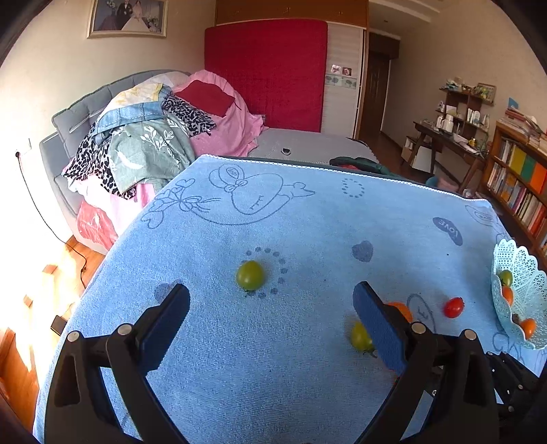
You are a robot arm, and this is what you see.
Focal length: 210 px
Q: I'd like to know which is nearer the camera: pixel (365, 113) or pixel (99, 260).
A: pixel (99, 260)
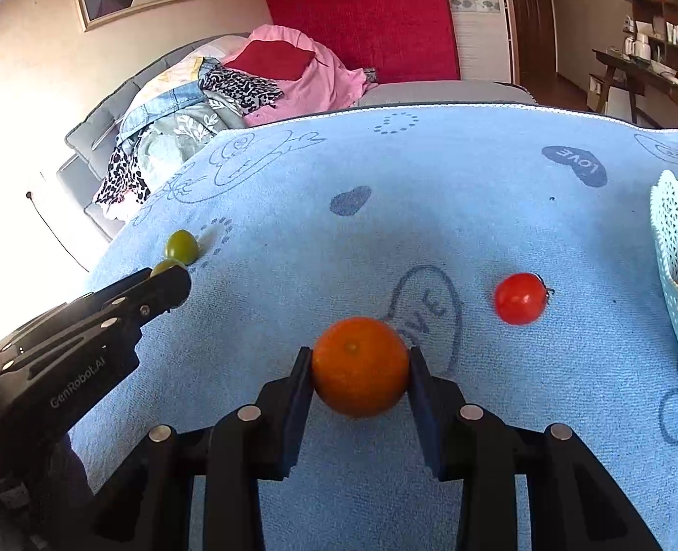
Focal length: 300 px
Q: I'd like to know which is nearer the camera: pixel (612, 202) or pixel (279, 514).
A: pixel (279, 514)
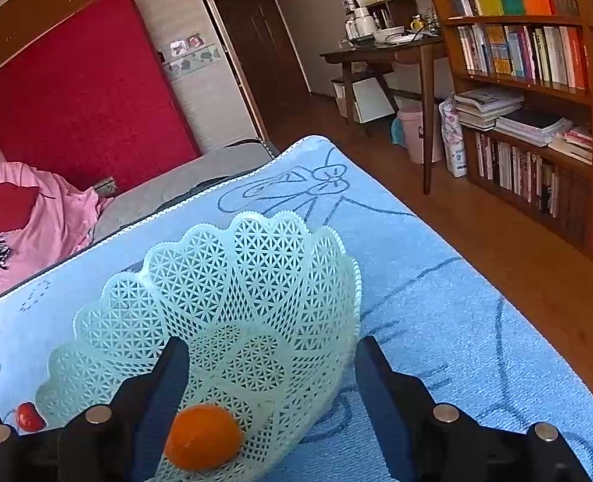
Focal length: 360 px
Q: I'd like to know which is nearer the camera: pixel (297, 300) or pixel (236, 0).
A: pixel (297, 300)
